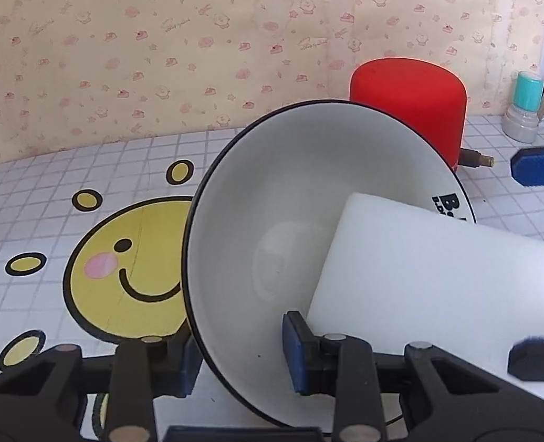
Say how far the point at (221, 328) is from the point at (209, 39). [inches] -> 9.7 in
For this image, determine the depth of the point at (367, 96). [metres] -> 0.213 m
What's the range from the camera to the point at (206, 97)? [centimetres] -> 31.9 cm
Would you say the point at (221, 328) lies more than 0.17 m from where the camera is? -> Nope
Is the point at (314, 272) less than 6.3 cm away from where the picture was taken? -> Nope
